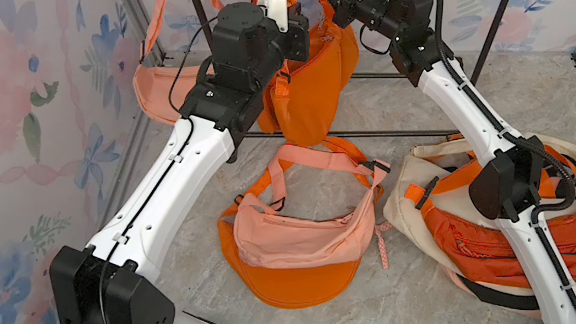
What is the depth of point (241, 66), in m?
0.55
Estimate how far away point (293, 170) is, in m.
1.01
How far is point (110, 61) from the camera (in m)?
1.05
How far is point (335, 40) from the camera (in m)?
0.97
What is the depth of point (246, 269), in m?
0.83
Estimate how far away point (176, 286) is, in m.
0.85
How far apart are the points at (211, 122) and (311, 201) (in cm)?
49.2
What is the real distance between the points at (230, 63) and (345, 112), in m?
0.59
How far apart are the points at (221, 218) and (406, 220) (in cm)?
39.0
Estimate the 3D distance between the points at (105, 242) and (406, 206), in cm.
51.4
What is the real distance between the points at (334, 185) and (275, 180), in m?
0.13
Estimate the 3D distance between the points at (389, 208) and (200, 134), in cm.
44.5
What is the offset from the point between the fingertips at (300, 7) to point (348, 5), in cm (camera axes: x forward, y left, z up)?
2.0, -8.1, 0.7
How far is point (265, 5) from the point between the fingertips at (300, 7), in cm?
13.1
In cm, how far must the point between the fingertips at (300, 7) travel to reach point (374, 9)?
13.1
